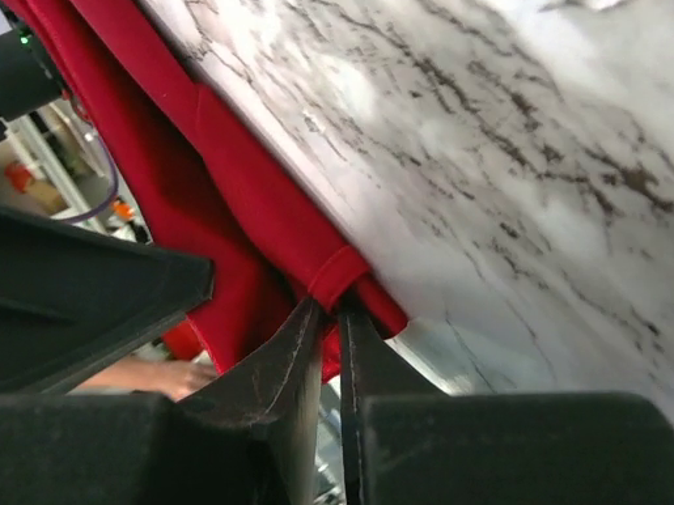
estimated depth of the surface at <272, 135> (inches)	5
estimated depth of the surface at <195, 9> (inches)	5
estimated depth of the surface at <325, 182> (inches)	5
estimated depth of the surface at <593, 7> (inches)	2
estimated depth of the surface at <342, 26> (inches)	3
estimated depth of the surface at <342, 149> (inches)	4
